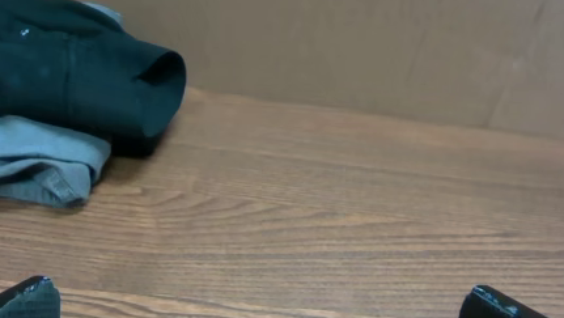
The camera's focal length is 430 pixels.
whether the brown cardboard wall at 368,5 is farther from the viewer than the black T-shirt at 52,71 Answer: Yes.
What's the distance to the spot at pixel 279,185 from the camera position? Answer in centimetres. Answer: That's 43.4 centimetres.
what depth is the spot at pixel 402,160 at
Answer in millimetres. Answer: 528 millimetres or so.
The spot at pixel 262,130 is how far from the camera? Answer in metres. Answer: Close to 0.533 metres.
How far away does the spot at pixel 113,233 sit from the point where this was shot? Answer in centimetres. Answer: It's about 33.5 centimetres away.
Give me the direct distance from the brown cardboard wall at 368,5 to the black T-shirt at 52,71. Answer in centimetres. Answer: roughly 38.6 centimetres
